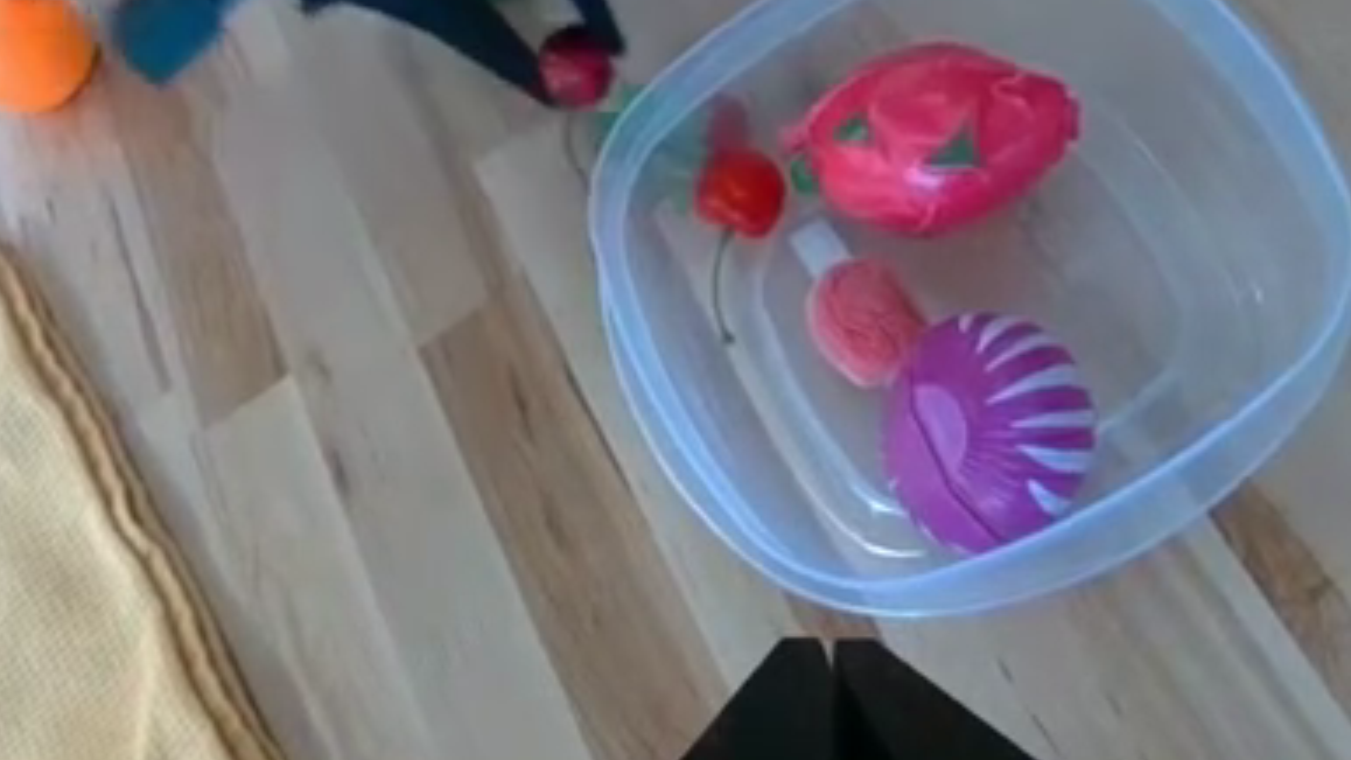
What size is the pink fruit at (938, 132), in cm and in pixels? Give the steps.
Physical span ~ 6.0 cm
Endpoints: (824, 195), (1045, 74)
Span in pixels = sqrt((1045 - 824)**2 + (195 - 74)**2) = 252 px
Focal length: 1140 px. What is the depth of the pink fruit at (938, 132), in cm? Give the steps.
Depth = focal length * physical span / span in pixels = 1140 * 6.0 / 252 = 27.1 cm
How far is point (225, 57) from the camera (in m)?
0.377
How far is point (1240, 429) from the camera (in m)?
0.264
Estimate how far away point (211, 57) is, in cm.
37.8
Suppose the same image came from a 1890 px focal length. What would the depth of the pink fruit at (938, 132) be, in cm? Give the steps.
Depth = focal length * physical span / span in pixels = 1890 * 6.0 / 252 = 45.0 cm
